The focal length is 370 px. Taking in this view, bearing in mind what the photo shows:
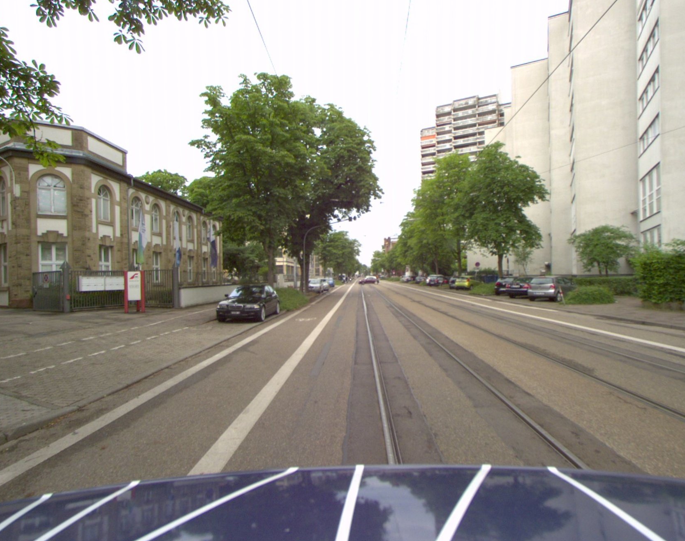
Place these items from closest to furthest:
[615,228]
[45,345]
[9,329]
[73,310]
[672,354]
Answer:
1. [672,354]
2. [45,345]
3. [9,329]
4. [73,310]
5. [615,228]

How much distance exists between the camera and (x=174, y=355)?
8810 millimetres

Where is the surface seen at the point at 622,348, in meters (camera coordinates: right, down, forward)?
(6.08, 1.69, 7.74)

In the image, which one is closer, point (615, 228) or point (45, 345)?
point (45, 345)

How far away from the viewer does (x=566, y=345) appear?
8.10 metres

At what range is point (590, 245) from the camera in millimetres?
25224

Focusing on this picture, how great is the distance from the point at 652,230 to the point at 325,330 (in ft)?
79.7

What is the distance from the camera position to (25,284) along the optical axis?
63.6 ft

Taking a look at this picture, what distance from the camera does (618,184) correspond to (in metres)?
27.5

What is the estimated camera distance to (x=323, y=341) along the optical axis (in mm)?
9865

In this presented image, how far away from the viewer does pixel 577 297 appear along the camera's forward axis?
17686 millimetres

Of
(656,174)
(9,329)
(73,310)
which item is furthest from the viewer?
(656,174)

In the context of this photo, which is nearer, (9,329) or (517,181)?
(9,329)

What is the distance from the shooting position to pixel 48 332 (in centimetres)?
1182

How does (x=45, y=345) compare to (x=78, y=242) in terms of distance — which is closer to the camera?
(x=45, y=345)

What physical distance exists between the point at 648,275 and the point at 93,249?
87.4 ft

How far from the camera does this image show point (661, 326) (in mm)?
10425

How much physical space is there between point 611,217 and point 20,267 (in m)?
37.6

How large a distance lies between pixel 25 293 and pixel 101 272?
143 inches

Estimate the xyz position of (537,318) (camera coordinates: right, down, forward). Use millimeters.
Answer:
(7201, 1779, 13350)

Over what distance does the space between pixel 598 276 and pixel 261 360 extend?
29.6 m

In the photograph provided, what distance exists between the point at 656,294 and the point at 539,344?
30.4 feet

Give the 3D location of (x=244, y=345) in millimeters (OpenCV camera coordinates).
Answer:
(-2540, 1985, 9973)
